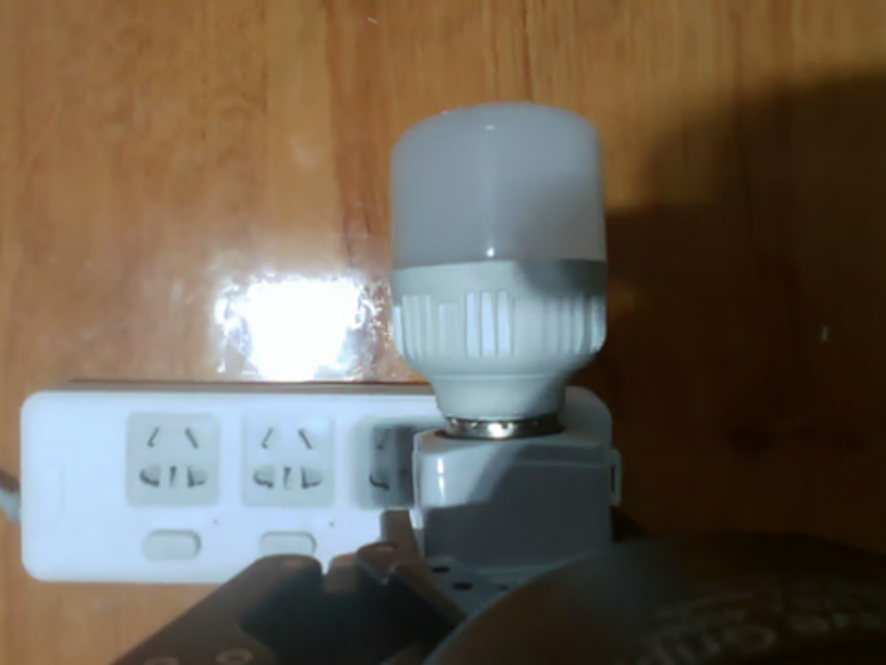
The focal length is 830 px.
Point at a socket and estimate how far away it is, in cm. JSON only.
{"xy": [172, 442], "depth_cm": 30.4}
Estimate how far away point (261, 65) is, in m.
0.327
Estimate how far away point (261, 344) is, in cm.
33.1
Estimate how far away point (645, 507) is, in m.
0.323
